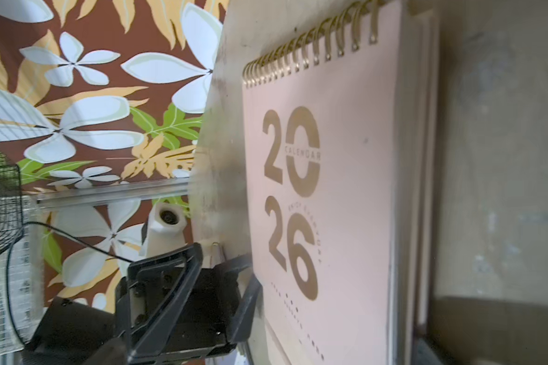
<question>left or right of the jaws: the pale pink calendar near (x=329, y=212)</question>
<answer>Right, as far as I can tell.</answer>
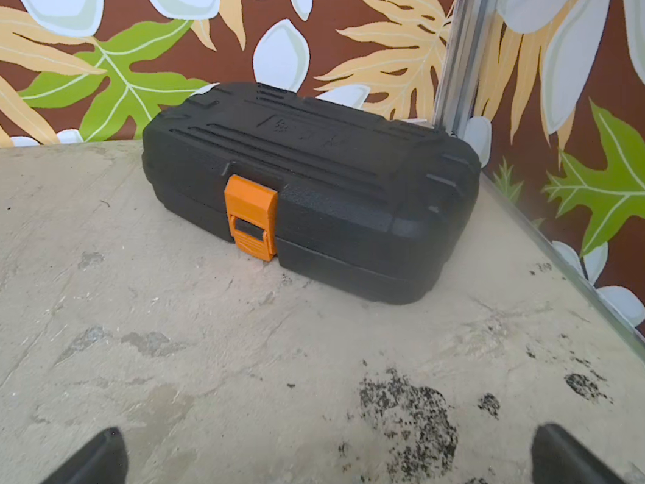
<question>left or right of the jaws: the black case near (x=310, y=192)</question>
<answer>Left, as far as I can tell.</answer>
